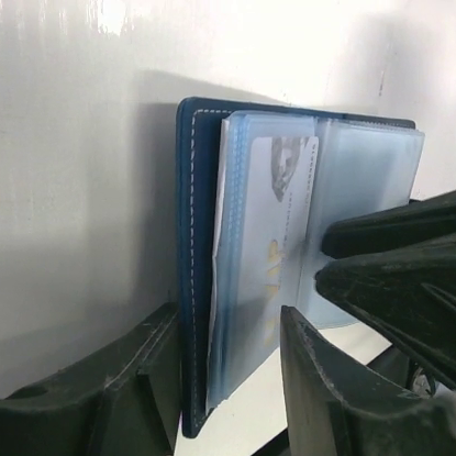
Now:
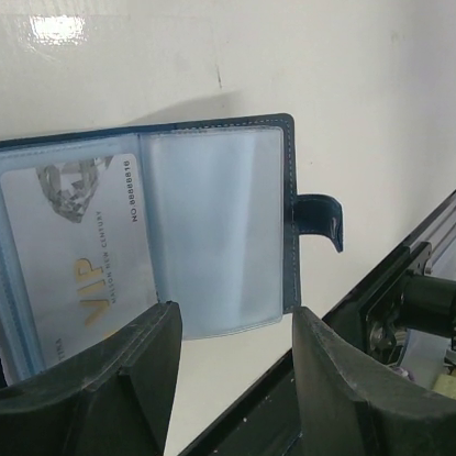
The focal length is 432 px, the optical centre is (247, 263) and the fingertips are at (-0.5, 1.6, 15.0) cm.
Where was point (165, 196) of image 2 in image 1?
[335, 189]
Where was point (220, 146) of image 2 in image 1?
[382, 144]
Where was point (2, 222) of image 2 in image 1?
[243, 190]
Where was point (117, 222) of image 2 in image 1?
[297, 206]
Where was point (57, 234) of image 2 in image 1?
[268, 211]
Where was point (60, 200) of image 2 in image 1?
[277, 176]
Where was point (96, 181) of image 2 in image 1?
[297, 161]
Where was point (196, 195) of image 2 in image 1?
[353, 191]
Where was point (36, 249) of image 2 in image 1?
[254, 224]
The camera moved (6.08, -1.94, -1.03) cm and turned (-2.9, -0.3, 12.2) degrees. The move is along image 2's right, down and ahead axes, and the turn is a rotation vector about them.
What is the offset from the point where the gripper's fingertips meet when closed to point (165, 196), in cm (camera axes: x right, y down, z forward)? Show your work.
Match in image 1: (335, 189)
Lens distortion: small
Corrected for the turn = (335, 189) rotated by (2.9, 0.3, -12.2) degrees = (318, 149)
Parallax in x = 318 - 165 = 153 px
Pixels from centre = 318 - 247 = 71 px
Depth = (focal length * move right - pixels from centre * move ahead) / parallax = (432 * 6.08 - 71 * (-1.03)) / 153 = (2626.56 - (-73.13)) / 153 = 2699.69 / 153 = 17.6 cm
Right of the camera = (x - centre x) * depth / focal length = (165 - 247) * 17.6 / 432 = -3.3 cm
Down from the camera = (y - centre y) * depth / focal length = (196 - 263) * 17.6 / 432 = -2.7 cm
From the fingertips = (right, down, depth) - fingertips = (-3.3, -2.7, 17.6) - (-0.5, 1.6, 15.0) = (-2.8, -4.3, 2.6) cm
Between the fingers? no
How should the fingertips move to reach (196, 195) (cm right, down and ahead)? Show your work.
Match in image 1: (353, 191)
Lens distortion: small
Corrected for the turn = (353, 191) rotated by (2.9, 0.3, -12.2) degrees = (336, 147)
Parallax in x = 336 - 196 = 140 px
Pixels from centre = 336 - 247 = 89 px
Depth = (focal length * move right - pixels from centre * move ahead) / parallax = (432 * 6.08 - 89 * (-1.03)) / 140 = (2626.56 - (-91.67)) / 140 = 2718.23 / 140 = 19.4 cm
Right of the camera = (x - centre x) * depth / focal length = (196 - 247) * 19.4 / 432 = -2.3 cm
Down from the camera = (y - centre y) * depth / focal length = (195 - 263) * 19.4 / 432 = -3.1 cm
From the fingertips = (right, down, depth) - fingertips = (-2.3, -3.1, 19.4) - (-0.5, 1.6, 15.0) = (-1.8, -4.7, 4.4) cm
Between the fingers? no
